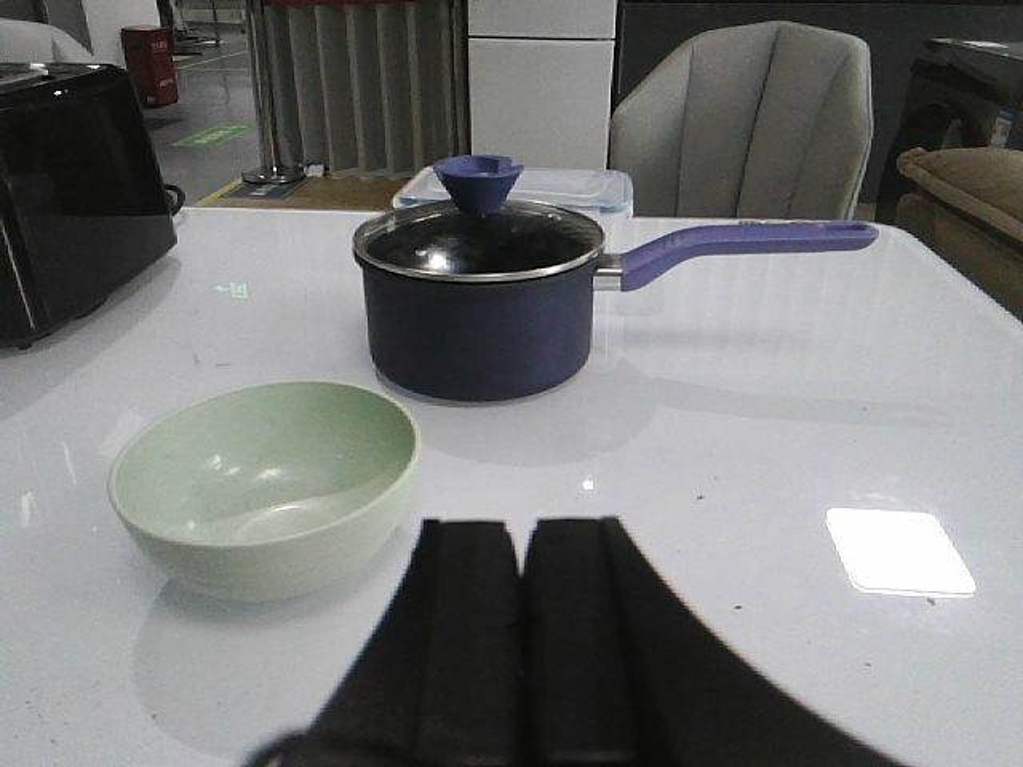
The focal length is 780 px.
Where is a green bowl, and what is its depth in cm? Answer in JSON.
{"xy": [264, 483], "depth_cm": 44.7}
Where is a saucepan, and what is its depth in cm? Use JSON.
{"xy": [480, 296], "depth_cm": 48.2}
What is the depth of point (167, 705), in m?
0.311
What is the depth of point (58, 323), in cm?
59.4
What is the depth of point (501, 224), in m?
0.557
